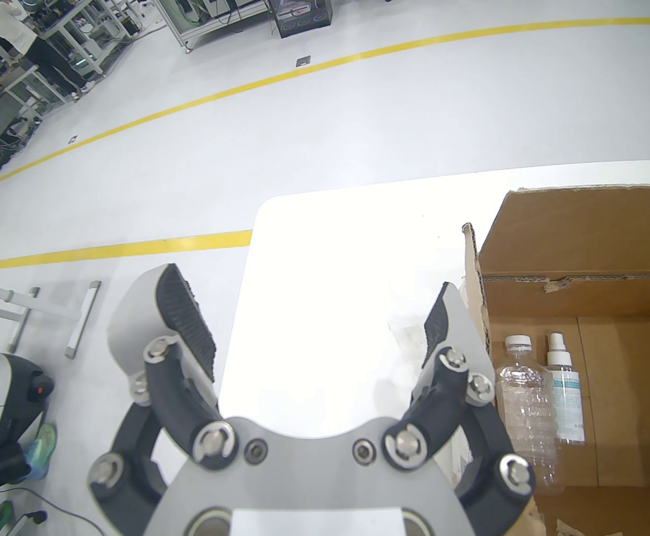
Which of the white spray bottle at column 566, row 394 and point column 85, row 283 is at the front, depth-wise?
white spray bottle at column 566, row 394
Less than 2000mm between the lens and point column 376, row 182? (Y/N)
Y
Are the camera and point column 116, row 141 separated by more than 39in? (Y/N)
Y
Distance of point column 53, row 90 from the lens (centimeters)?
290.7
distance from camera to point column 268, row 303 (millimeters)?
497
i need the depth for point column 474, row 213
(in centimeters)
47.2
